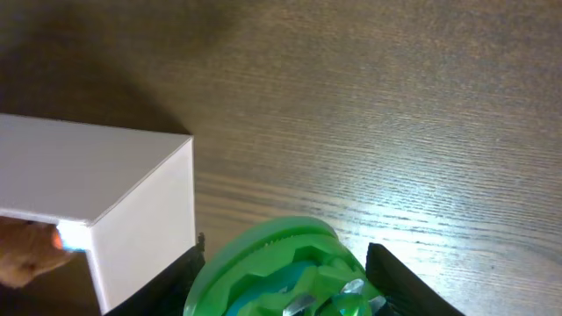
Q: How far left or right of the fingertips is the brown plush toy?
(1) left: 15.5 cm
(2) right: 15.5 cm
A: 1
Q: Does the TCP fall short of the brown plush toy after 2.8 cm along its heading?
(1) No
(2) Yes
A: 2
